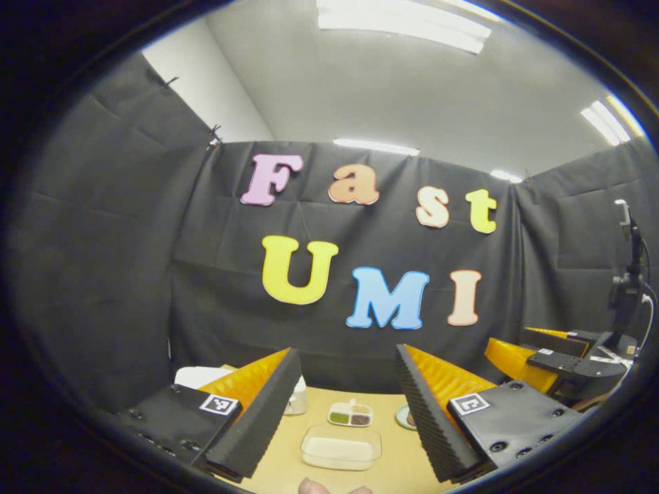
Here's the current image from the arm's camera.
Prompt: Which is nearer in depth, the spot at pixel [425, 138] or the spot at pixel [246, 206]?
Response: spot at pixel [246, 206]

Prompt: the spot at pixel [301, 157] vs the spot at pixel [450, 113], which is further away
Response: spot at pixel [450, 113]

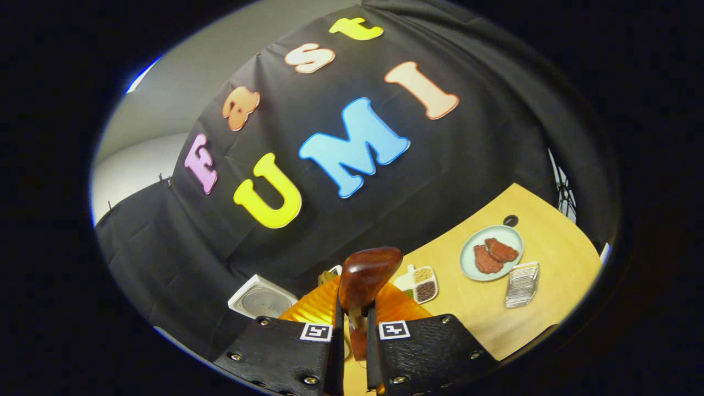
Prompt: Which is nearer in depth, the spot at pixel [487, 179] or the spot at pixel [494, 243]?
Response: spot at pixel [494, 243]

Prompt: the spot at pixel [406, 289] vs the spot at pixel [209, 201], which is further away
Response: spot at pixel [209, 201]

